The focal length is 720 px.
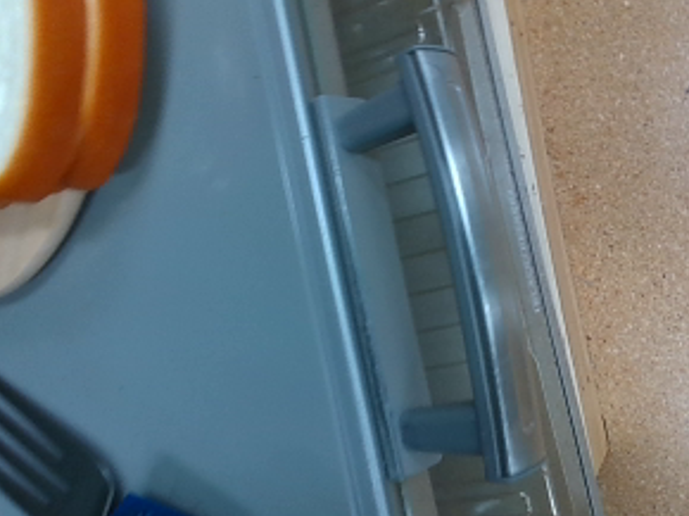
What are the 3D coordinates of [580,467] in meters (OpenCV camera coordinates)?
(0.117, 0.104, 0.358)

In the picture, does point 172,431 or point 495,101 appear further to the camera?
point 495,101

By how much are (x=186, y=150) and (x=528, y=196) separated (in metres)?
0.198

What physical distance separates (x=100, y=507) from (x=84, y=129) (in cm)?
14.3

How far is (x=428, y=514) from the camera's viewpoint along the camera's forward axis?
0.245 meters

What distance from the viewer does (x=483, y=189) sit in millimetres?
218

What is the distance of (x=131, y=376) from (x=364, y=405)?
0.306 ft

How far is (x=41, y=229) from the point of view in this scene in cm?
27.0

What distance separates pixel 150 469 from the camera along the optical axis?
271 mm

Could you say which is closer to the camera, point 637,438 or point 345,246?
point 345,246

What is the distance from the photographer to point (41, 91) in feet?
0.700

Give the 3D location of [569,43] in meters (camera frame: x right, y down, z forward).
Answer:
(0.138, -0.131, 0.445)

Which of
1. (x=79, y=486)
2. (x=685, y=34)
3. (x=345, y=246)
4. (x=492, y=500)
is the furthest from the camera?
(x=685, y=34)

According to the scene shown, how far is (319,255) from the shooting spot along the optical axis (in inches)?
9.54

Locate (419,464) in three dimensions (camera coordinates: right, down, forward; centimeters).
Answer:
(2.5, 6.8, 24.0)

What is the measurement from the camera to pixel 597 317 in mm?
438

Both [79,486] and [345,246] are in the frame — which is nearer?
[345,246]

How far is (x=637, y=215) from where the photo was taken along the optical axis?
42.9cm

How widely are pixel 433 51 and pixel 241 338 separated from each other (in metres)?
0.116

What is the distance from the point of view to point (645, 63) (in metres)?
0.426

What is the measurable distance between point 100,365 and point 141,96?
0.334ft

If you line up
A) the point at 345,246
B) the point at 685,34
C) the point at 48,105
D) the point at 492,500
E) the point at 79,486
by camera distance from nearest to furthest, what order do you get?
the point at 48,105 < the point at 345,246 < the point at 79,486 < the point at 492,500 < the point at 685,34

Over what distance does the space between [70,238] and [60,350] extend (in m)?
0.044
